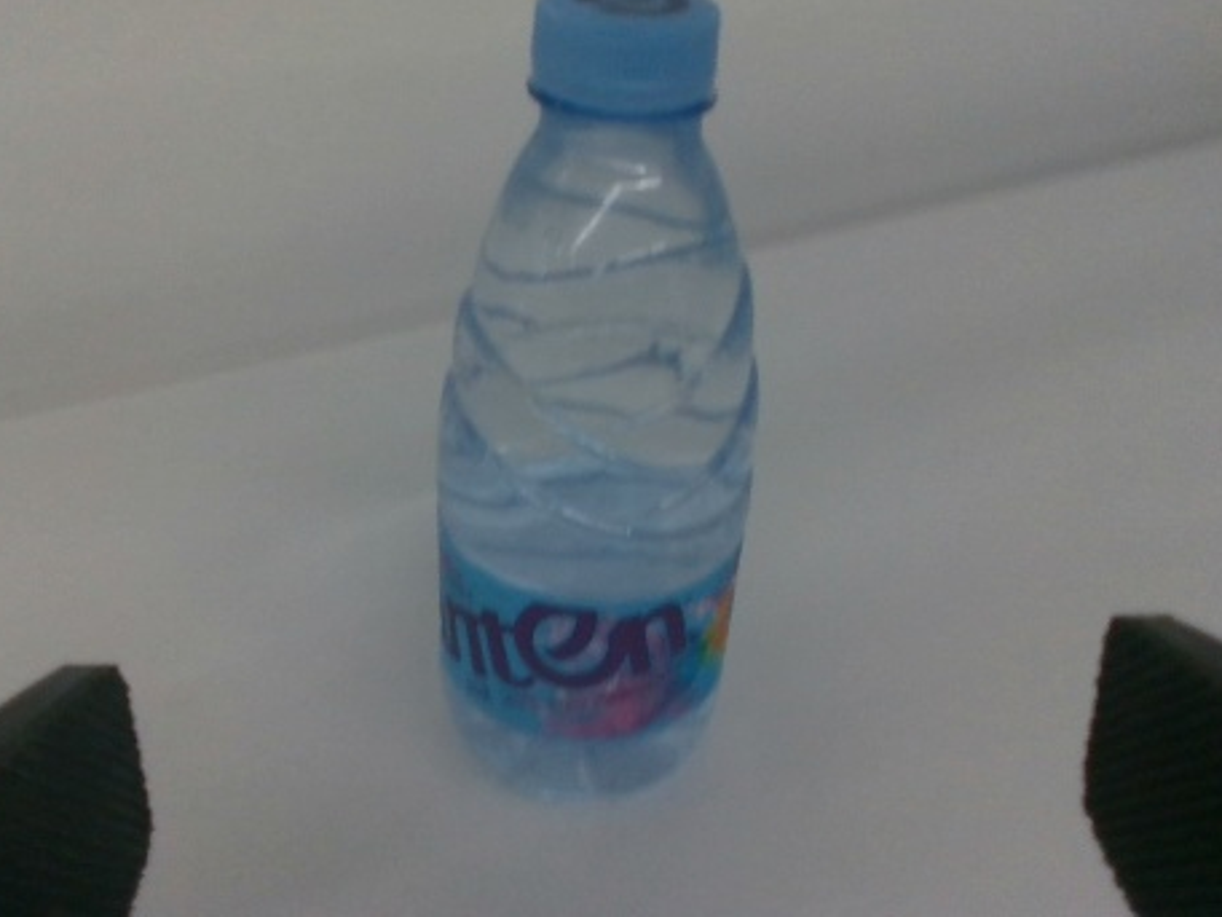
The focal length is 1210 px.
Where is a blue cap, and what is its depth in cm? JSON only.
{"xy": [625, 30], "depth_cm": 19.3}
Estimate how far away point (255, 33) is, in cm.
40.5
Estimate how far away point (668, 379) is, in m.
0.219
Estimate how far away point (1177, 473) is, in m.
0.373
